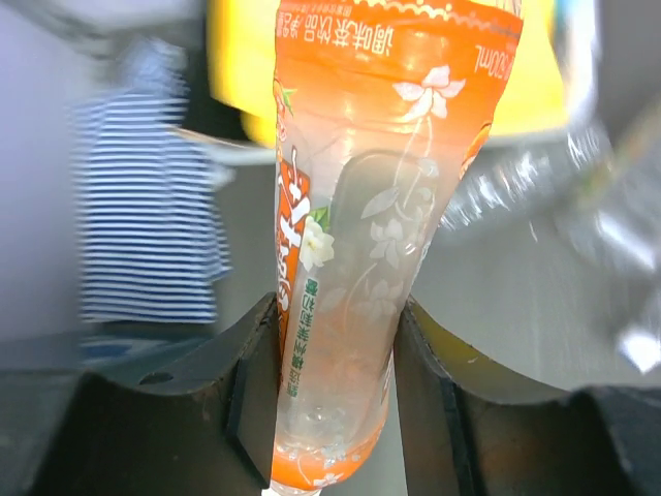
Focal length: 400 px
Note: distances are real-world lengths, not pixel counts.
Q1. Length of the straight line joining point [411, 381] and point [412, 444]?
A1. 1.7 cm

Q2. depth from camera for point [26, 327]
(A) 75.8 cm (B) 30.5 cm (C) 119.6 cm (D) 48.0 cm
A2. D

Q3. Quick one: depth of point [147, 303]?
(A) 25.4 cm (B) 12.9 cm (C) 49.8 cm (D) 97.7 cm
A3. C

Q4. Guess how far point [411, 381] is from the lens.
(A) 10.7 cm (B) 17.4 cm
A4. A

